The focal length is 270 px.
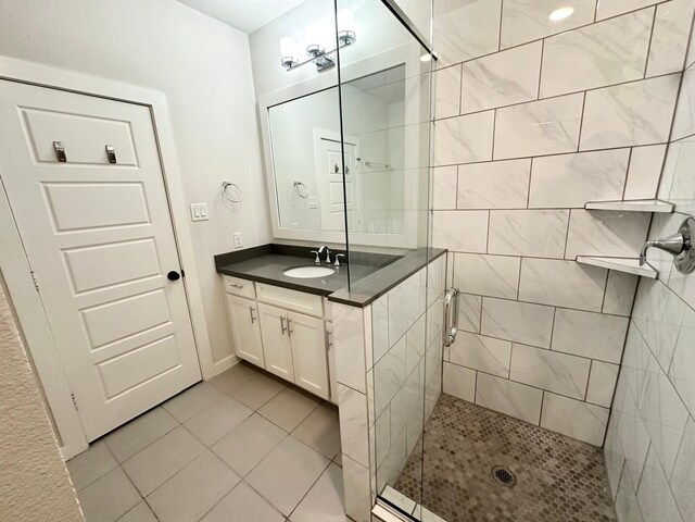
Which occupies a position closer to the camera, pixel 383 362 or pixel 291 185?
pixel 383 362

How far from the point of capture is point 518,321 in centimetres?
146

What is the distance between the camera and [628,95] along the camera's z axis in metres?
1.06

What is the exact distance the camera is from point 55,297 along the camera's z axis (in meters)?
1.43

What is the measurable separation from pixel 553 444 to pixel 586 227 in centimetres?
112

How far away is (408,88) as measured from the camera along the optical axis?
1398 mm

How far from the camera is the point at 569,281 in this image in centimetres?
130

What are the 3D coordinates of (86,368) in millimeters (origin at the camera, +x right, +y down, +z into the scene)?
(-1478, 605, 1546)

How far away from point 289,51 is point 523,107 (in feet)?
5.11

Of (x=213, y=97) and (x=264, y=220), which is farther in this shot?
(x=264, y=220)

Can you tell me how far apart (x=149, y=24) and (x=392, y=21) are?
1.49 meters

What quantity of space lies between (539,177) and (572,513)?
56.9 inches

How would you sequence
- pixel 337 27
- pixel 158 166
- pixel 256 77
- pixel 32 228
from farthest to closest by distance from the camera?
pixel 256 77 → pixel 158 166 → pixel 32 228 → pixel 337 27

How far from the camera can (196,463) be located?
1.46m

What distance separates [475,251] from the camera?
1516 mm

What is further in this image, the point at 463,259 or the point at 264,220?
the point at 264,220

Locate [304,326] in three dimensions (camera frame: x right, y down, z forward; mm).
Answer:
(-264, 405, 1684)

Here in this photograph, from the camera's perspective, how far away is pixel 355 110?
1202 millimetres

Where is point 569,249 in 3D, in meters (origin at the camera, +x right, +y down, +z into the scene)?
(1.03, -0.05, 1.27)

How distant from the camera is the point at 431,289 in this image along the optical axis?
4.88ft

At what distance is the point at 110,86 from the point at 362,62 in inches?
55.4

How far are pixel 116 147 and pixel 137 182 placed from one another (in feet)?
0.66

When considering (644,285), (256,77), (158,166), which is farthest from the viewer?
(256,77)
